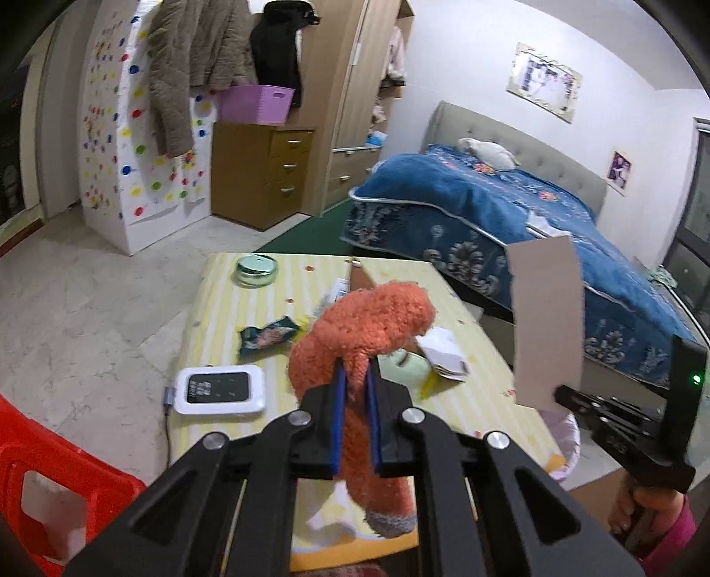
Estimate, in the real 3D scene, the distance from the spot at pixel x=502, y=212 to the spot at pixel x=216, y=122. In m, please.
=> Around 1.496 m.
What is the distance between the camera and the spot at pixel x=332, y=517, in m?
=> Somewhere near 0.182 m.
Of the two, the spot at pixel x=383, y=222 and the spot at pixel x=216, y=122, which is closest to the camera?
=> It looks like the spot at pixel x=383, y=222 is nearer.
